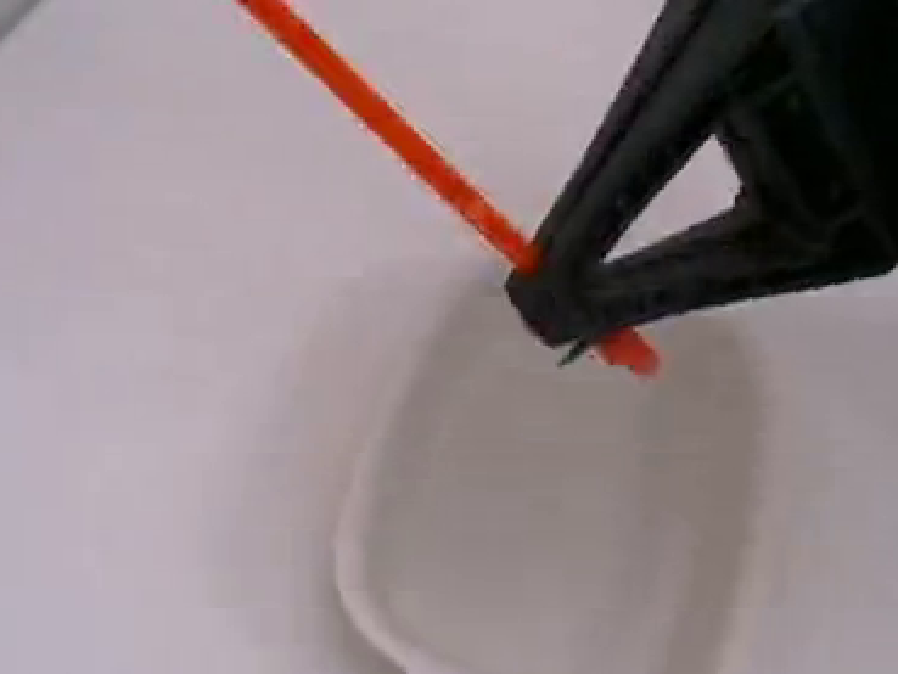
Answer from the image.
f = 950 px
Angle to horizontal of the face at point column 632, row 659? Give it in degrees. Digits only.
2

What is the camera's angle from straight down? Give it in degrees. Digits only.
39

